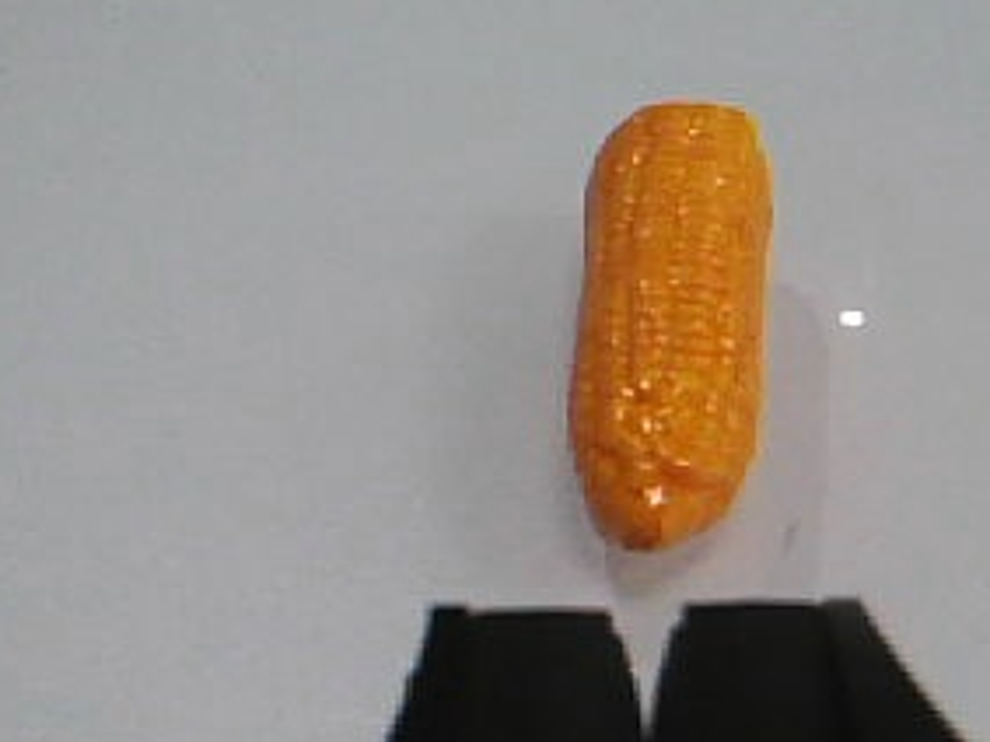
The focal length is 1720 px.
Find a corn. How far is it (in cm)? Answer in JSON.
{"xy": [669, 369], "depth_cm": 34.0}
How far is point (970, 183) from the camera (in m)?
0.463
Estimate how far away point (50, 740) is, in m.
0.316
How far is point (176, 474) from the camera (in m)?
0.377
